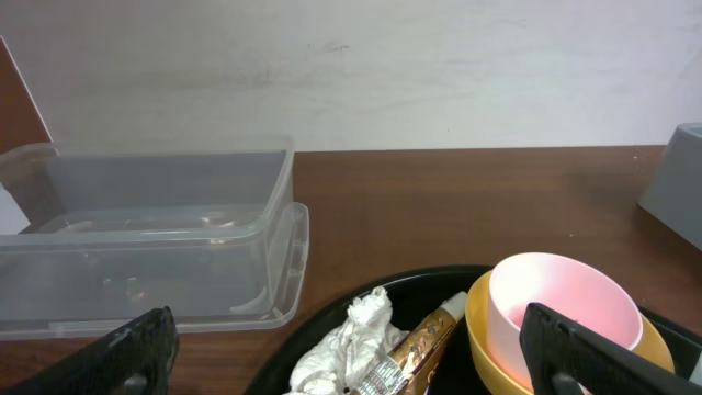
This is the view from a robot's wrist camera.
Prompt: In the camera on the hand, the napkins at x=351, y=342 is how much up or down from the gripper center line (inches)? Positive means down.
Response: 5.4

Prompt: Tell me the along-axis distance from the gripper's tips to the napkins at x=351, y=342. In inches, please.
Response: 4.6

